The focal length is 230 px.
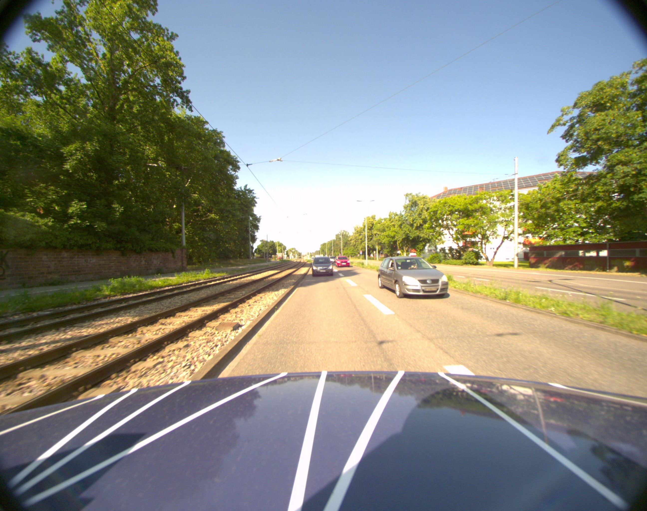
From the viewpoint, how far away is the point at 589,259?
58.7 ft

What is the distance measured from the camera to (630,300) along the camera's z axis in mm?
7951

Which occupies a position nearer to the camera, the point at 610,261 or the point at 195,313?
the point at 195,313

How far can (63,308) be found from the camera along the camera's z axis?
7.61m

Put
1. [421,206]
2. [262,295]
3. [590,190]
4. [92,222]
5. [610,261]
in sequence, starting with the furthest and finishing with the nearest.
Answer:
[421,206] > [610,261] > [590,190] > [92,222] > [262,295]

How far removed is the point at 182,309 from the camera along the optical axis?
7494 mm

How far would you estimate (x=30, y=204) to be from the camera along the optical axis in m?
11.4

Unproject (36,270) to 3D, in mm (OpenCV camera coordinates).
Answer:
(-14544, 639, 11440)

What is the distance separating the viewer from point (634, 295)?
29.5 ft

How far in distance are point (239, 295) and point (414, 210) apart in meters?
39.4

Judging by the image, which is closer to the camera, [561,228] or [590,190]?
[590,190]

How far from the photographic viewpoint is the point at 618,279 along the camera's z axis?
483 inches

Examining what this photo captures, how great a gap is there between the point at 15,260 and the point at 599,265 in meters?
36.0

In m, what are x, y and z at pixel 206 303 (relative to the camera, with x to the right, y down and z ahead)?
(-4.17, 1.61, 7.99)

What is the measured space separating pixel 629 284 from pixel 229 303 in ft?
59.7

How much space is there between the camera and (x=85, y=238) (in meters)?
13.4

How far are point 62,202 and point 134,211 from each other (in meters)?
5.65

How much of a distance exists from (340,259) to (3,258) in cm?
2868

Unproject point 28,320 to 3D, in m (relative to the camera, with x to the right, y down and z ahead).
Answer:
(-8.46, 1.78, 6.50)

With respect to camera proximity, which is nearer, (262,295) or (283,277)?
(262,295)

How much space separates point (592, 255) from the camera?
1771 cm

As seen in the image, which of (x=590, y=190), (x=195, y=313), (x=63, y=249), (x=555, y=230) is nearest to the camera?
(x=195, y=313)

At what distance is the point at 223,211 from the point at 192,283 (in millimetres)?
15366
